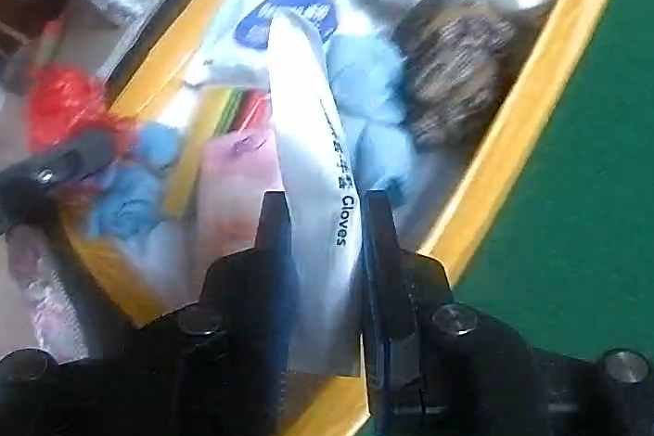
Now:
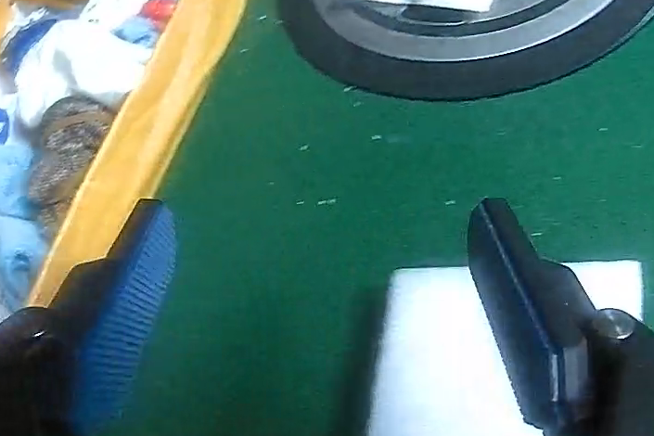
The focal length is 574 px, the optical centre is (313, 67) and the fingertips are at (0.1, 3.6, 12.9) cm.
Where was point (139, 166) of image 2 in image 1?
[561, 67]
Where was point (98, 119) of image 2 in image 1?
[491, 14]
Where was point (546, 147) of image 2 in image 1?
out of view
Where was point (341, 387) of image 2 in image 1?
out of view
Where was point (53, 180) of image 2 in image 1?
[459, 78]
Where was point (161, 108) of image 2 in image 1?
[584, 7]
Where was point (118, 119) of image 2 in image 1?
[553, 15]
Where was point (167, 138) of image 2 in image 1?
[583, 39]
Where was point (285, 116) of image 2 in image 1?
out of view
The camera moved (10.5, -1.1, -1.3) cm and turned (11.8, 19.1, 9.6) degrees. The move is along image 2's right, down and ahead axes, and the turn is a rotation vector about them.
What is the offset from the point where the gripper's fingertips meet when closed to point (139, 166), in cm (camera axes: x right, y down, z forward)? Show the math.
In image 1: (561, 67)
Lens distortion: too large to triangulate
Estimated depth ≈ 24.9 cm
Right of the camera ≈ -7.9 cm
Down from the camera ≈ 4.5 cm
From the fingertips = (right, down, depth) − fingertips = (-7.9, 4.5, 24.9) − (0.1, 3.6, 12.9) = (-8.0, 0.9, 12.0) cm
Between the fingers? no
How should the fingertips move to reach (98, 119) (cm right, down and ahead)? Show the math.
In image 1: (491, 14)
Lens distortion: too large to triangulate
Estimated depth ≈ 25.9 cm
Right of the camera ≈ -10.3 cm
Down from the camera ≈ 2.4 cm
From the fingertips = (right, down, depth) − fingertips = (-10.3, 2.4, 25.9) − (0.1, 3.6, 12.9) = (-10.4, -1.2, 13.0) cm
Between the fingers? no
